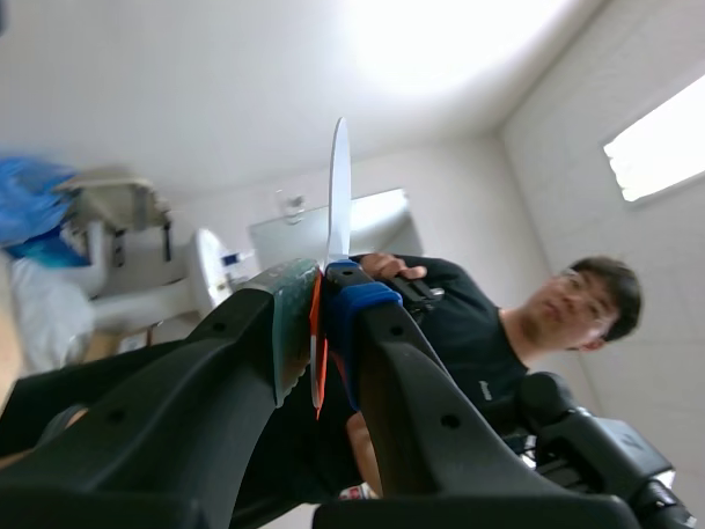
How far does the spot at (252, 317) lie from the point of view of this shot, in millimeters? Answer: 90 millimeters
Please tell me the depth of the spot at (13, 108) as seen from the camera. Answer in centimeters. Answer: 143.2 centimeters
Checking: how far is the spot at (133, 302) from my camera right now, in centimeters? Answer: 227.4 centimeters
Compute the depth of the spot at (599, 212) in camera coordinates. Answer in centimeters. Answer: 213.4 centimeters
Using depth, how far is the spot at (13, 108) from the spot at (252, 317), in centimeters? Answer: 177.4 centimeters
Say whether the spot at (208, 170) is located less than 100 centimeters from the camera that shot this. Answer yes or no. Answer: No
